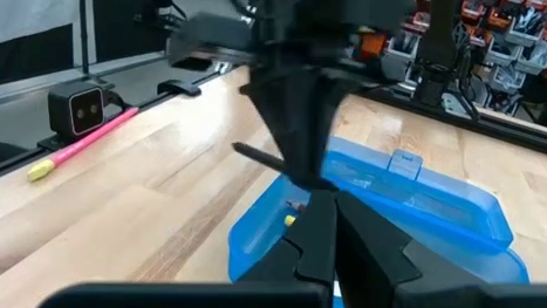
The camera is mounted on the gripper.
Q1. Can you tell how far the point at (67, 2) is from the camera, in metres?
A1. 2.232 metres.

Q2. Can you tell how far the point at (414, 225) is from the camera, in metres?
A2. 0.343 metres.

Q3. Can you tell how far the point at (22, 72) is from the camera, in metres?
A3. 2.168 metres.

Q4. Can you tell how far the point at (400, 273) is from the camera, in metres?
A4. 0.060 metres.

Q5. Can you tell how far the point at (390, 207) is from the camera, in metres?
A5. 0.344 metres.

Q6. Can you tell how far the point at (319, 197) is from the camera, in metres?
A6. 0.099 metres.

